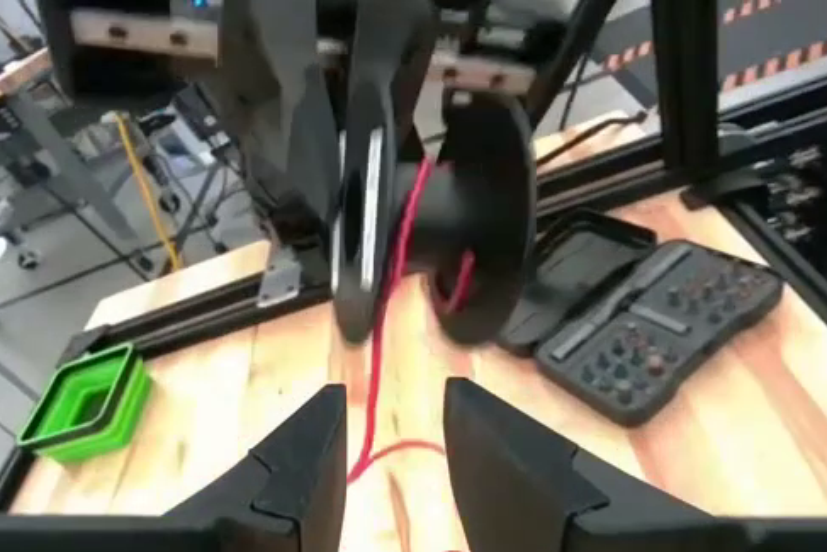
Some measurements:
<question>Fingertips: closer than 9.7 cm to the small black reel at [472, 228]? (yes/no)</question>
<answer>Yes.</answer>
